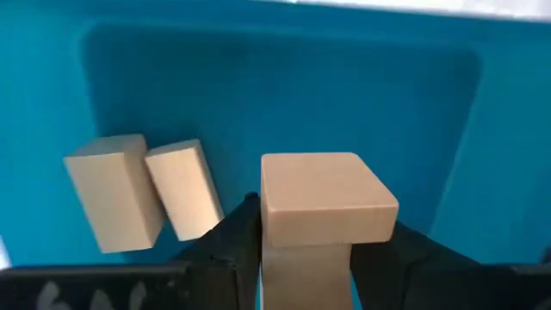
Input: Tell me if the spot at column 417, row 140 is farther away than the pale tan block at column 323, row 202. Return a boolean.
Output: True
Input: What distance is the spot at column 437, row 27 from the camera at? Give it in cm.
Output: 15.7 cm
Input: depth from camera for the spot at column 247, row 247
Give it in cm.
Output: 6.9 cm
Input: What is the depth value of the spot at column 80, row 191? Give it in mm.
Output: 139 mm
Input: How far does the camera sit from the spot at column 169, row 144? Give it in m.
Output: 0.168 m
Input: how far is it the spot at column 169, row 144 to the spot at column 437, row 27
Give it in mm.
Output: 170 mm
